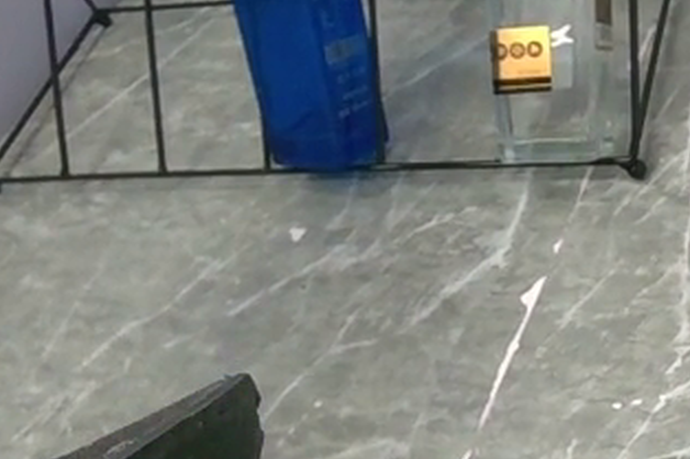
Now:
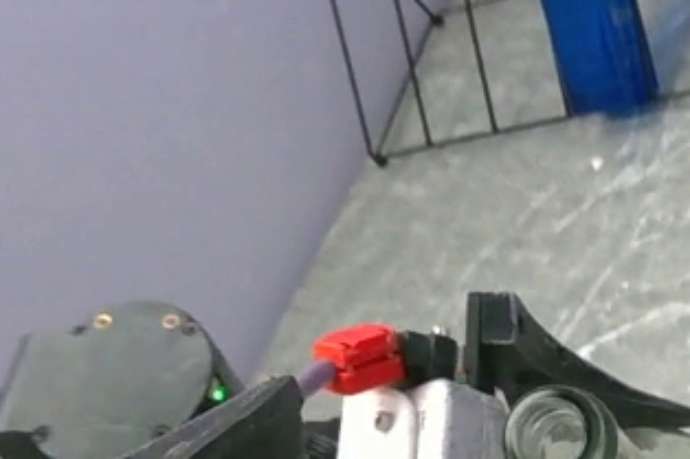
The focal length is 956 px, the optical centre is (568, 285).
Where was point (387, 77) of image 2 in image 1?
[17, 79]
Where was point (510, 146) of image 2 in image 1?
[181, 192]
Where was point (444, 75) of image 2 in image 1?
[103, 84]
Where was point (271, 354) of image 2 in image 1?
out of view
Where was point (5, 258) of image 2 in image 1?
out of view
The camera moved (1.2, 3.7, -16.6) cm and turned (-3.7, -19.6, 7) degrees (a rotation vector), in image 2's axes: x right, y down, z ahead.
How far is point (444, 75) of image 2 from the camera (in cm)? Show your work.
Same point in image 1: (103, 84)
Lens distortion: small
Corrected for the turn = (103, 84) rotated by (3.7, 19.6, -7) degrees = (436, 76)
Disparity in x = 436 - 444 = -8 px, too small to triangulate
Depth by eye: about 102.1 cm
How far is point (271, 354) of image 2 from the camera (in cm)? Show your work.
Same point in image 1: out of view, so can't triangulate
Depth by eye: about 94.8 cm
